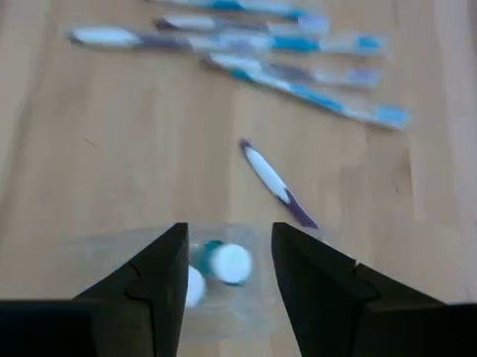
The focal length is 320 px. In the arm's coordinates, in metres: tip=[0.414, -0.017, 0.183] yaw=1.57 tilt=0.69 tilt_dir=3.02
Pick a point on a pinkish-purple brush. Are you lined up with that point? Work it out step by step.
Pinkish-purple brush: at (274, 185)
Where the gripper would land if lowered vertically: (201, 256)
Error right in the picture ≈ 0.077 m
Error up in the picture ≈ 0.071 m
Picture right, in the arm's axes = (cos(yaw), sin(yaw)) = (cos(1.57), sin(1.57)) = (0.001, 1.000)
Picture up, in the arm's axes = (-sin(yaw), cos(yaw)) = (-1.000, 0.001)
Move = error right * picture right + error up * picture up = 0.077 * (0.001, 1.000) + 0.071 * (-1.000, 0.001) = (-0.071, 0.077) m
Target = tip + move = (0.414, -0.017) + (-0.071, 0.077) = (0.343, 0.060) m
Distance to move = sqrt((-0.071)^2 + 0.077^2) = 0.105 m
Lined up (within 0.02 m)? 0.105 >= 0.02, so no
